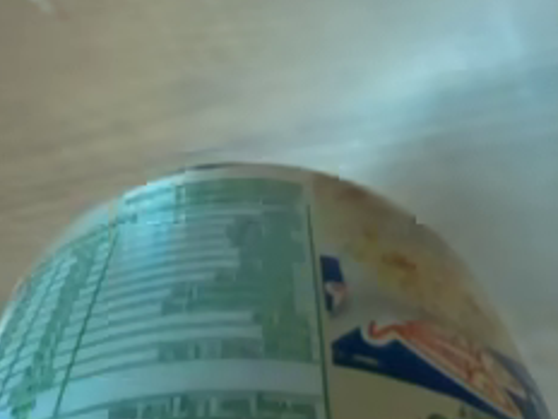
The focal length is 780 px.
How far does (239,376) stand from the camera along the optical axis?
0.066 metres

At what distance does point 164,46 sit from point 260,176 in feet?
0.973

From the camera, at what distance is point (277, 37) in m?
0.364

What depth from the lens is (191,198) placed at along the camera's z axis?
8.9 centimetres

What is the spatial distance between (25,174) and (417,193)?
19.6cm

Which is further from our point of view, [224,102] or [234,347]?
[224,102]

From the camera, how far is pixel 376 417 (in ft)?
0.212

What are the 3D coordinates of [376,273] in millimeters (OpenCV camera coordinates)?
(10, 6, 81)

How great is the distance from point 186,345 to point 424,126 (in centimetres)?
29.6

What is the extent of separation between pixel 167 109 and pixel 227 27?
0.049m

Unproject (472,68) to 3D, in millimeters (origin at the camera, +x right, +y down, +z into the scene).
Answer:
(85, -62, 347)

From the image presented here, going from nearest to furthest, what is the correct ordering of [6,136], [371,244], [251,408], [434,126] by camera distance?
[251,408], [371,244], [434,126], [6,136]

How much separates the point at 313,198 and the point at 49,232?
327mm

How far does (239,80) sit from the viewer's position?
14.50 inches

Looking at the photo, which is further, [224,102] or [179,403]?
[224,102]

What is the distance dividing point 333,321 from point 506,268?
0.291 meters

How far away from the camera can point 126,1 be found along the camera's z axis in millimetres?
379

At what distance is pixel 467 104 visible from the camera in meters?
0.347

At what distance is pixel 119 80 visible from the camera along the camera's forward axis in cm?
38.1

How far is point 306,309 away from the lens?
0.242 feet

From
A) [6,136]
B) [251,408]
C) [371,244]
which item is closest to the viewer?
[251,408]

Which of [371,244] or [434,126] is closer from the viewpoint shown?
[371,244]

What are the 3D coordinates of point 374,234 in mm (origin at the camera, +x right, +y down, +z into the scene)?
(10, 3, 87)
